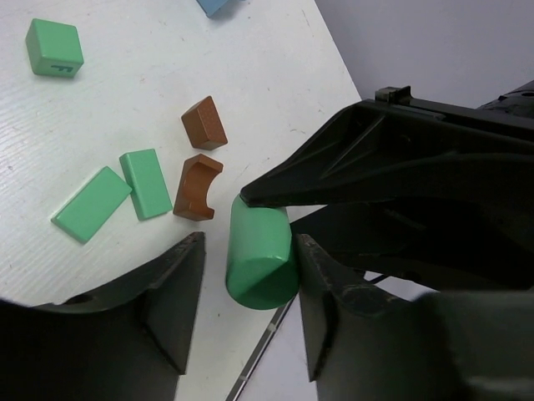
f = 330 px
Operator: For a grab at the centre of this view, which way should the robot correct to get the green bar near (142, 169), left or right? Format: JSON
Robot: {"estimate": "left"}
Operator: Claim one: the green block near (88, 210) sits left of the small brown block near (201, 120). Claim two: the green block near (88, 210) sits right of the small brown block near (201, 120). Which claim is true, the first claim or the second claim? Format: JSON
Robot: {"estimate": "the first claim"}
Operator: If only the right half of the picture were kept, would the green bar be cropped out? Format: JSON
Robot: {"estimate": "yes"}
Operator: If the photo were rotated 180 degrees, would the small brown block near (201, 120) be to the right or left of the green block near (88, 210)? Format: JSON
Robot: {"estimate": "left"}
